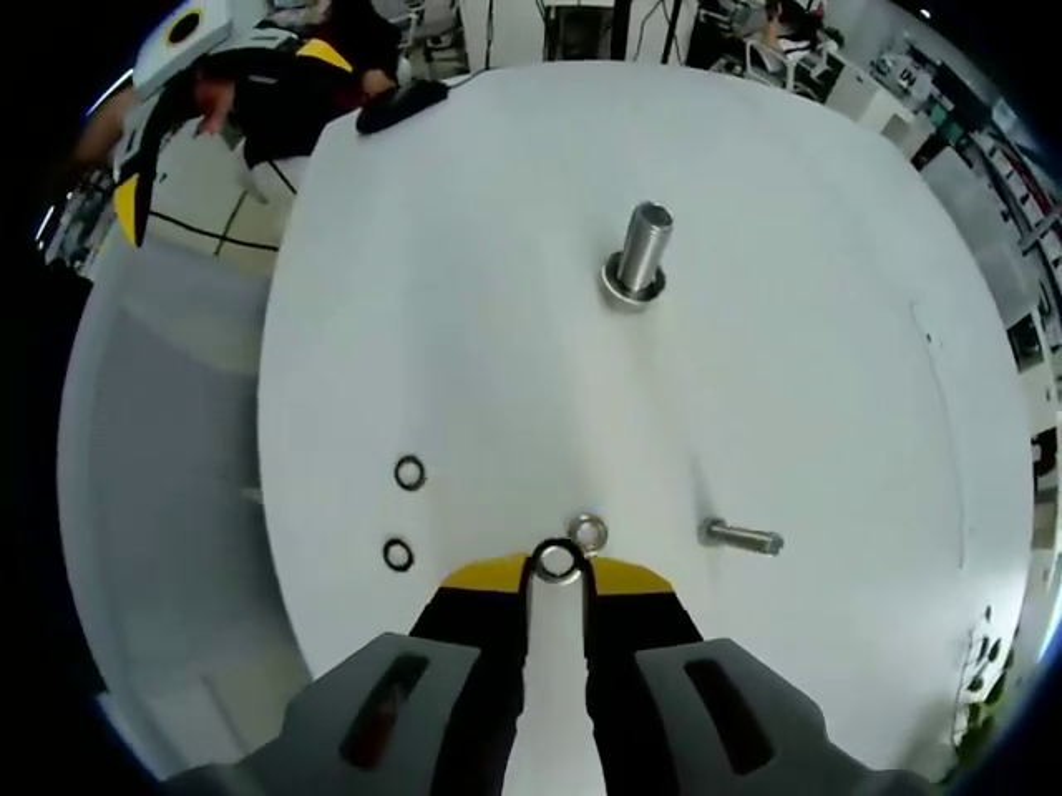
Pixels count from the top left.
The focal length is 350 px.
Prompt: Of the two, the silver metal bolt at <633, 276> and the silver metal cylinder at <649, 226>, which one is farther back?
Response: the silver metal bolt

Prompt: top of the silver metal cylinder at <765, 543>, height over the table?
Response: roughly 2.3in

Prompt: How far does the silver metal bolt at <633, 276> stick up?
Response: roughly 2.6in

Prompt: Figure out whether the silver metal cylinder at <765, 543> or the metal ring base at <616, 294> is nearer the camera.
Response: the silver metal cylinder

